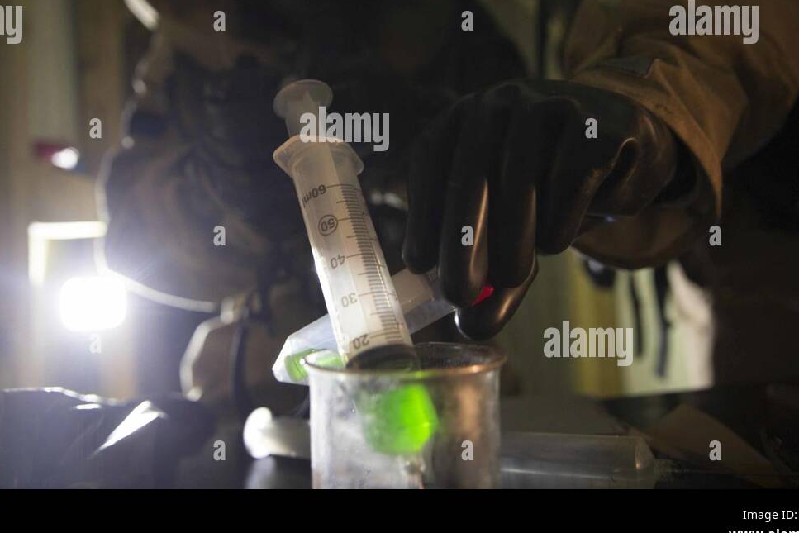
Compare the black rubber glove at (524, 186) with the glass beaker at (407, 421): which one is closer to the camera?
the glass beaker
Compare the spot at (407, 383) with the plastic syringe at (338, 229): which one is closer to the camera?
the spot at (407, 383)
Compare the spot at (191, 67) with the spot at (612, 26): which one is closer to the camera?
the spot at (612, 26)
